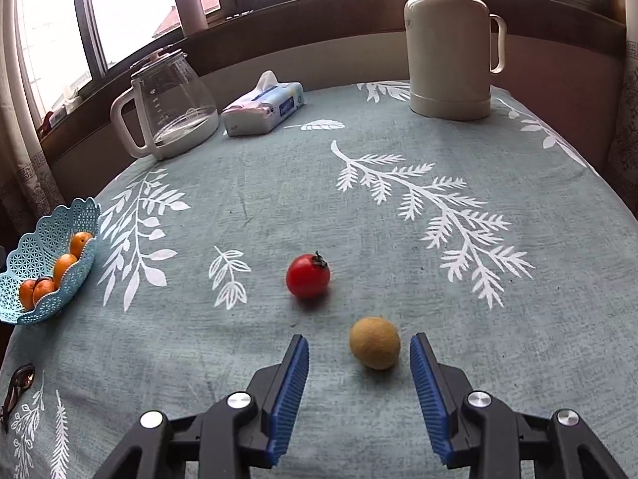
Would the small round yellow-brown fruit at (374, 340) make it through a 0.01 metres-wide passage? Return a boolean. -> false
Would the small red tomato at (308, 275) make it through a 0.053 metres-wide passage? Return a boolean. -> true
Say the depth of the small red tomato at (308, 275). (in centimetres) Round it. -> 19 centimetres
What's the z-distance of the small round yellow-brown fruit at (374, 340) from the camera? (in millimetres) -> 149 millimetres
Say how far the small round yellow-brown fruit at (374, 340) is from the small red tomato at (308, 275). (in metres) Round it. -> 0.06 metres
